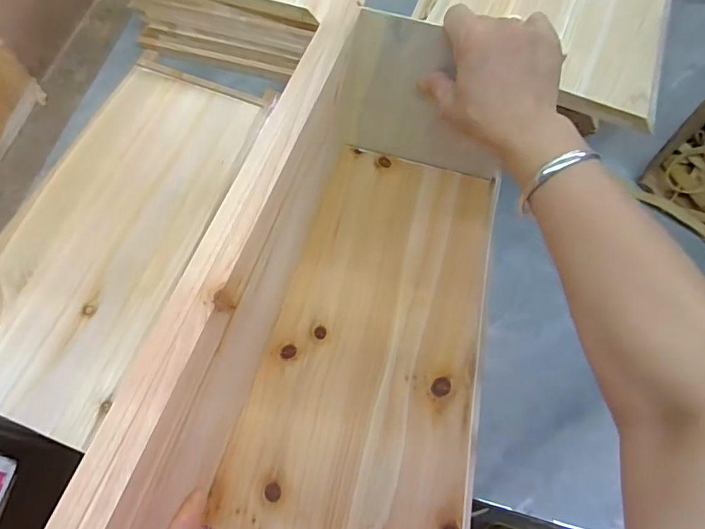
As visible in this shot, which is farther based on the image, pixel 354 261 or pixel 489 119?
pixel 354 261

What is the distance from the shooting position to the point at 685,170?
57.1cm

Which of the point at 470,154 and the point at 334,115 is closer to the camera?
the point at 334,115

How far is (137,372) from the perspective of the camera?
22.3 cm

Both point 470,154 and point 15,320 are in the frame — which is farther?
point 470,154

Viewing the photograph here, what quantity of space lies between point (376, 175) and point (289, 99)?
8.95 inches

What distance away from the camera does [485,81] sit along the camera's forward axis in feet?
1.171

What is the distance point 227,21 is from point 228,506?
1.735 ft

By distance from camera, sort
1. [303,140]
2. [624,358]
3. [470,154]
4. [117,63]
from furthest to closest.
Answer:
[117,63]
[470,154]
[303,140]
[624,358]

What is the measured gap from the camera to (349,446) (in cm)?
42.7

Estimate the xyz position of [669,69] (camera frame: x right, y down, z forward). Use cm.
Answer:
(42.5, -26.2, 64.8)

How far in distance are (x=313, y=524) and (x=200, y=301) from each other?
0.859ft

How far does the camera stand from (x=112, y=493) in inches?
8.09

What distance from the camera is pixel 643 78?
469 mm

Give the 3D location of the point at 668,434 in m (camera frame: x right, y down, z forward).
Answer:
(0.160, 0.087, 0.242)

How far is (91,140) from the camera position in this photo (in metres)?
0.530

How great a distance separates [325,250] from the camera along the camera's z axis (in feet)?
1.622

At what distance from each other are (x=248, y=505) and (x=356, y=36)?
1.388ft

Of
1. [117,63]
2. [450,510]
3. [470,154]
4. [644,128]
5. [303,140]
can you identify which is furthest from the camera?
[117,63]

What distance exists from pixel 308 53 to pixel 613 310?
268 millimetres

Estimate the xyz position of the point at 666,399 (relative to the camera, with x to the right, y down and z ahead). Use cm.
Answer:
(16.2, 7.0, 24.8)

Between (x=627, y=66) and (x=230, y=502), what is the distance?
562mm

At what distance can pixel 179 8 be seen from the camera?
0.548 m
